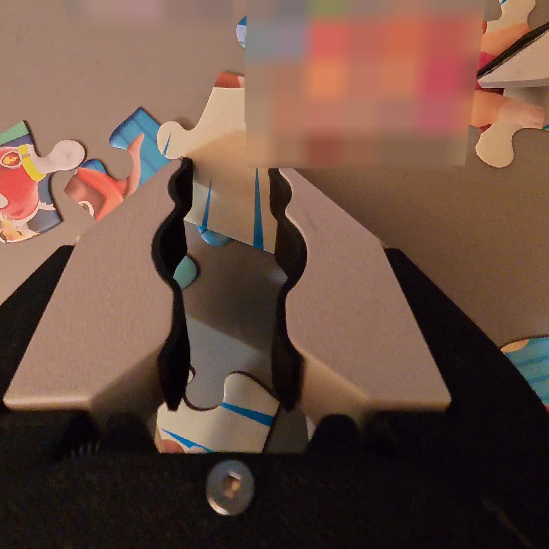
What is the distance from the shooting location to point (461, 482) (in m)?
0.062

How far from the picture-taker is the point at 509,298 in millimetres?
159

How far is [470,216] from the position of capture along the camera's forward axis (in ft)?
0.511

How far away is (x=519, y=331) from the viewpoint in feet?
0.523

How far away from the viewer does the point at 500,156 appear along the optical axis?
15.4 cm

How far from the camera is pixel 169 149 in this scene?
14.8 cm

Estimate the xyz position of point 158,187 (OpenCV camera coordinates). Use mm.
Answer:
(-33, -26, 111)

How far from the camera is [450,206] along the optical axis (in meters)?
0.155

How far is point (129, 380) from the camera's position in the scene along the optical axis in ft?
0.224

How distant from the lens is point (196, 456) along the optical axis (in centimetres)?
5.7

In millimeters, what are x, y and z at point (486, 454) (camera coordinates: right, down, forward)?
(29, 24, 65)

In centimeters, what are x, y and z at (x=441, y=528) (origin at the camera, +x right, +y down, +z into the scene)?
(1.8, 2.8, 5.4)
